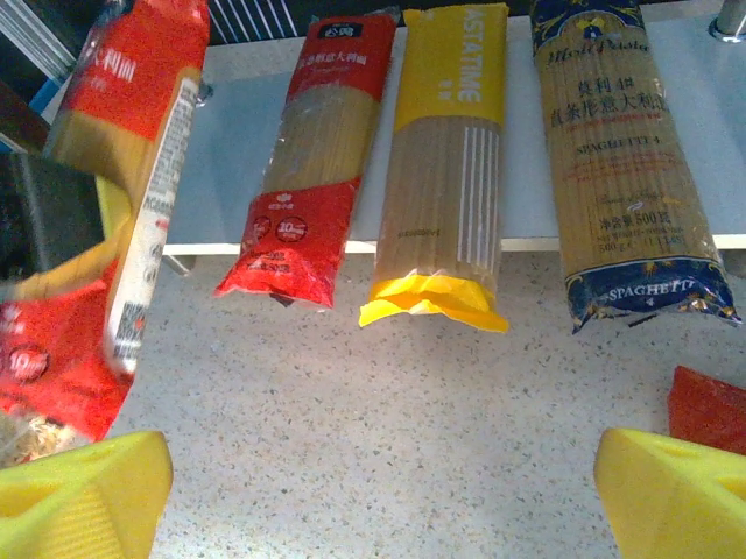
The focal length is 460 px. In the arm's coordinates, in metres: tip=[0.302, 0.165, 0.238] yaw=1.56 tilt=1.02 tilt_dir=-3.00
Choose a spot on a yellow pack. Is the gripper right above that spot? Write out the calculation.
Yellow pack: at (438, 241)
Going straight down, the gripper lands at: (471, 523)
Gap right in the picture ≈ 0.005 m (as if seen from straight overhead; perspective puts the point's pixel left of the landing spot)
Gap up in the picture ≈ 0.141 m
Picture right, in the arm's axes = (cos(yaw), sin(yaw)) = (cos(1.56), sin(1.56)) = (0.011, 1.000)
Picture up, in the arm's axes = (-sin(yaw), cos(yaw)) = (-1.000, 0.011)
Move = gap right · picture right + gap up · picture up = 0.005 · (0.011, 1.000) + 0.141 · (-1.000, 0.011) = (-0.141, 0.007) m
Target = tip + move = (0.302, 0.165) + (-0.141, 0.007) = (0.161, 0.172) m
Length of the move = √((-0.141)² + 0.007²) = 0.141 m
Lined up (within 0.02 m)? 0.141 ≥ 0.02, so no
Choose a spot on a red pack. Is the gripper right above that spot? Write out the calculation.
Red pack: at (296, 230)
Going straight down, the gripper lands at: (471, 523)
Gap right in the picture ≈ -0.086 m
Gap up in the picture ≈ 0.167 m
Picture right, in the arm's axes = (cos(yaw), sin(yaw)) = (cos(1.56), sin(1.56)) = (0.011, 1.000)
Picture up, in the arm's axes = (-sin(yaw), cos(yaw)) = (-1.000, 0.011)
Move = gap right · picture right + gap up · picture up = -0.086 · (0.011, 1.000) + 0.167 · (-1.000, 0.011) = (-0.168, -0.084) m
Target = tip + move = (0.302, 0.165) + (-0.168, -0.084) = (0.134, 0.081) m
Length of the move = √((-0.168)² + (-0.084)²) = 0.188 m
Lined up (within 0.02 m)? 0.188 ≥ 0.02, so no
